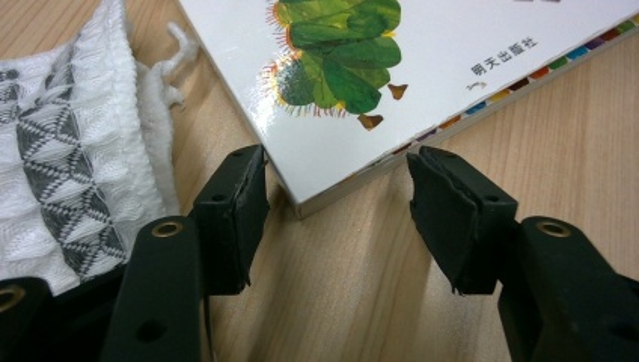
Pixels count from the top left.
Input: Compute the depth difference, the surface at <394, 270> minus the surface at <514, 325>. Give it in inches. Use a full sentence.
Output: In this image, the surface at <394, 270> is behind the surface at <514, 325> by roughly 1.4 inches.
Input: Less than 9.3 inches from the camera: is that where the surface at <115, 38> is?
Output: Yes.
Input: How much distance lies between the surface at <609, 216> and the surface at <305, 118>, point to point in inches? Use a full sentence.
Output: Taking depth into account, the surface at <609, 216> and the surface at <305, 118> are 4.3 inches apart.
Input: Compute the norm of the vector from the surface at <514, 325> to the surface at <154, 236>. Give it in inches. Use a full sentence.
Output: The distance separating the surface at <514, 325> and the surface at <154, 236> is roughly 2.9 inches.
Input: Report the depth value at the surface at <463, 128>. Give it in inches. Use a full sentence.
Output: The z-distance from the camera to the surface at <463, 128> is 4.7 inches.
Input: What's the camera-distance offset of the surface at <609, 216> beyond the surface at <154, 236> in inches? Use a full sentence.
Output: Measured from the camera, the surface at <609, 216> sits behind the surface at <154, 236> by 1.9 inches.
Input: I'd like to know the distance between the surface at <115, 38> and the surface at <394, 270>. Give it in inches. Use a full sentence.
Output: The real-world distance between the surface at <115, 38> and the surface at <394, 270> is approximately 4.3 inches.
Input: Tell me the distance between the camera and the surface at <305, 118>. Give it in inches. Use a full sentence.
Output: The z-distance from the camera to the surface at <305, 118> is 4.1 inches.
